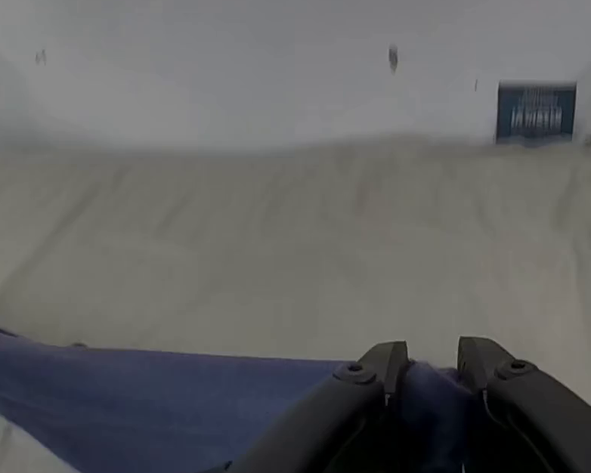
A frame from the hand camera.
Work out how far point x=117, y=178 is from the camera's viewpoint. Roughly is fine. -> approx. 91 cm
How far off is point x=533, y=113 from whoever took this picture? Roughly is fine. -> approx. 78 cm
Find out if point x=349, y=394 is farther than 4 cm from the camera -> yes
Tell me the distance from the viewpoint to point x=346, y=319. Roughly is fine. -> approx. 47 cm
What's the depth of point x=119, y=196 in this frame? Roughly is fine. -> approx. 83 cm
